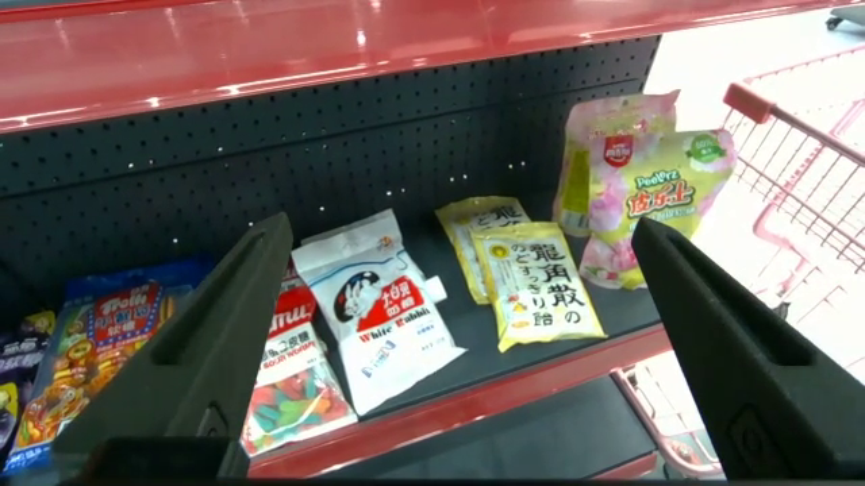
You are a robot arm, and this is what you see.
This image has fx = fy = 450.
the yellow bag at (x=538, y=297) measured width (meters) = 0.122
